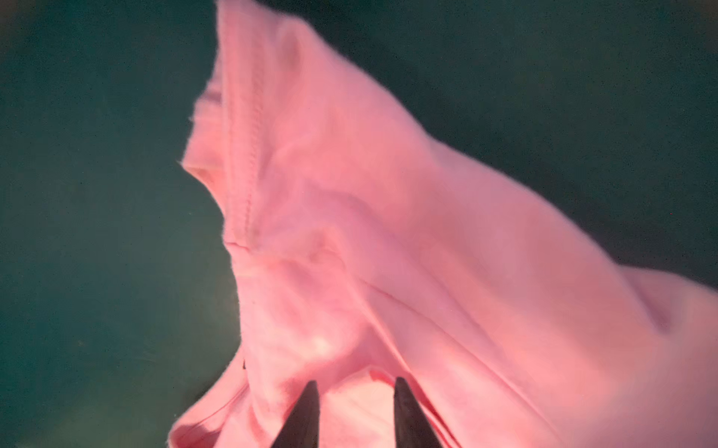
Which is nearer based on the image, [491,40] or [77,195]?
[491,40]

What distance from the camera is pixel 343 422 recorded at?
0.121m

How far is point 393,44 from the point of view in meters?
0.090

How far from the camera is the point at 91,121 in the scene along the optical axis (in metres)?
0.108

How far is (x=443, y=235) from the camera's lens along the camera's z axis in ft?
0.328

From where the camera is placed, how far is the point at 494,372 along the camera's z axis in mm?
108

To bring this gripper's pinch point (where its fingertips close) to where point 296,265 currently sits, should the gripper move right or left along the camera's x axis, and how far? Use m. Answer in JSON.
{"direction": "left", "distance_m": 0.024}

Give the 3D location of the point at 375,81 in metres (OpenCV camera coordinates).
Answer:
(0.007, -0.051, 0.093)

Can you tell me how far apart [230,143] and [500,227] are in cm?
10.8

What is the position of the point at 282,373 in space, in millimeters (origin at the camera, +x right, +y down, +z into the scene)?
(-34, 62, 115)

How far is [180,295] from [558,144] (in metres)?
0.179

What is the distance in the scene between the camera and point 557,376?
10.8cm

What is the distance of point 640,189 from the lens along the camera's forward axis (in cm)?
9.4

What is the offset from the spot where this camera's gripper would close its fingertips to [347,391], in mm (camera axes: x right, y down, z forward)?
(-3, 18, 20)

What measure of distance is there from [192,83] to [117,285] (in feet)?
0.343

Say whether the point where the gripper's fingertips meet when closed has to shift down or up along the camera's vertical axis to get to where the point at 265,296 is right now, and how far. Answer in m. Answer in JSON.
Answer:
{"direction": "up", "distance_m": 0.023}

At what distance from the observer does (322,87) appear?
88 mm

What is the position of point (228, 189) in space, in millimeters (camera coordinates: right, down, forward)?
(-51, -15, 100)

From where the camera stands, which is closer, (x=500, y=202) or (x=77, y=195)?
(x=500, y=202)

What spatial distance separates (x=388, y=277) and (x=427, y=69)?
7.5 cm

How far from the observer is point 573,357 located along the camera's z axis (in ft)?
0.349

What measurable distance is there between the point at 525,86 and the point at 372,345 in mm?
111

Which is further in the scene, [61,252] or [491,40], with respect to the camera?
[61,252]

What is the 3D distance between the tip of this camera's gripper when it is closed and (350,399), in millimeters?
31

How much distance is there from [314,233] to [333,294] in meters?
0.027
